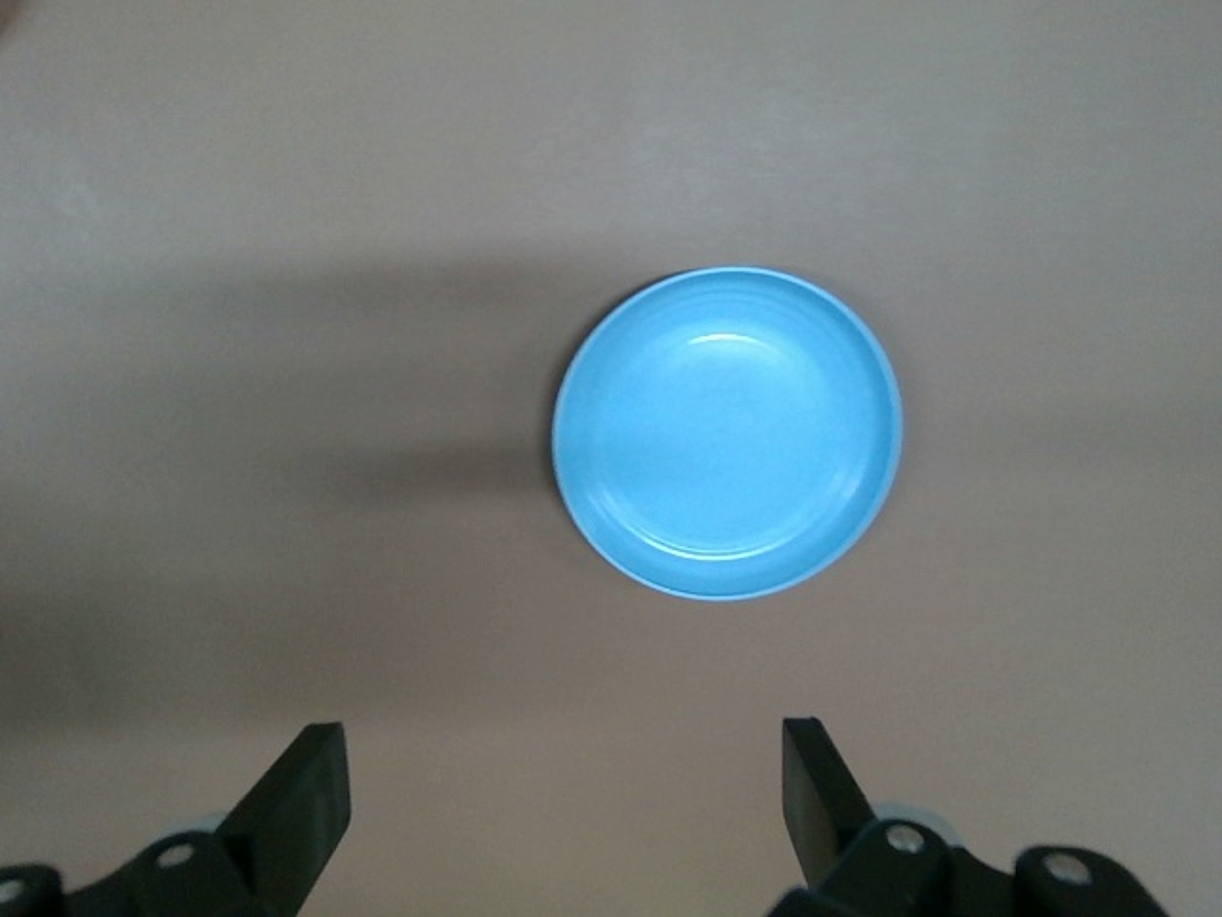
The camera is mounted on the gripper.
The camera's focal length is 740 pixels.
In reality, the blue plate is 19.6cm wide.
